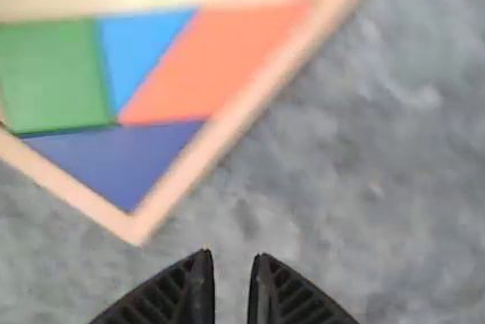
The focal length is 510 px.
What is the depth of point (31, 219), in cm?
19.8
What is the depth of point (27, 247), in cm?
20.3
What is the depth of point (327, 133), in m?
0.19
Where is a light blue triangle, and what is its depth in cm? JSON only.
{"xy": [134, 39], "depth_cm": 17.2}
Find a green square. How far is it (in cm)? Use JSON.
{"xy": [49, 71], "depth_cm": 17.4}
